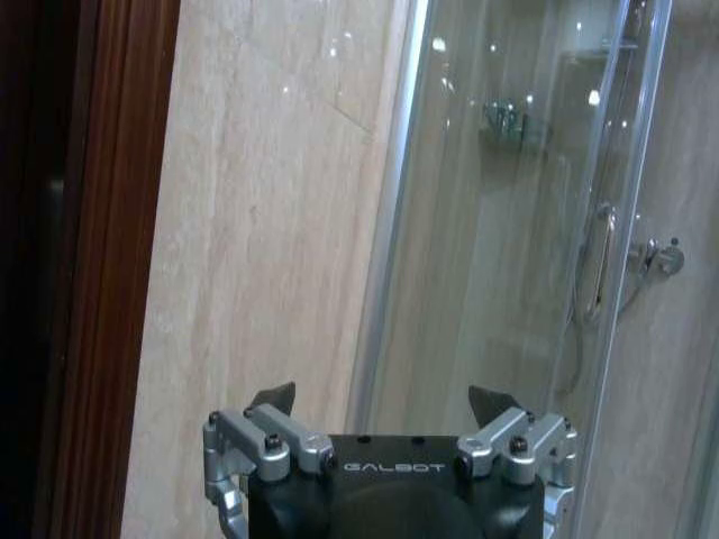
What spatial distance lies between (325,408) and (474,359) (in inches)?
11.42

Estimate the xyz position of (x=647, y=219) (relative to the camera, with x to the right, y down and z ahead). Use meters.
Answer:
(0.916, -0.141, 1.207)

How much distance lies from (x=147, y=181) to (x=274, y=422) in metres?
0.29

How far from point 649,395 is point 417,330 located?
0.94m

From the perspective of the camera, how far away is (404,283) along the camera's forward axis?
74.5cm

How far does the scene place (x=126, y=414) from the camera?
0.36 m

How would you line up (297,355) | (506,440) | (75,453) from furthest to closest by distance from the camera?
(297,355) → (75,453) → (506,440)

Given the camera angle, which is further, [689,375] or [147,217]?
[689,375]

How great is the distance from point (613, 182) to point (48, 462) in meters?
0.78

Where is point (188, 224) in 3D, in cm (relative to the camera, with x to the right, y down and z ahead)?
(-20.1, -4.4, 40.6)

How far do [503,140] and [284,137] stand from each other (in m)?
0.40

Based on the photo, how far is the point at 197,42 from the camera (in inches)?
14.99

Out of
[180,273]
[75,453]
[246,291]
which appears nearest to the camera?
[75,453]

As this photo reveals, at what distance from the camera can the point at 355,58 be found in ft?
2.02

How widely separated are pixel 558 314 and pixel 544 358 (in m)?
0.06

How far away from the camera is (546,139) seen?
63.2 cm

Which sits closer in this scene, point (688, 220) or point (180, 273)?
point (180, 273)

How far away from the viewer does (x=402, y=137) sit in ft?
2.43

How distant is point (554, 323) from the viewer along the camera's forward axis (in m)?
0.62

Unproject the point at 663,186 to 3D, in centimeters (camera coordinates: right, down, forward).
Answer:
(95.7, -21.9, 119.4)

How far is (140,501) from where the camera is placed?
0.41m

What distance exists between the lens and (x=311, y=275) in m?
0.61

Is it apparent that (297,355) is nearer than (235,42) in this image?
No
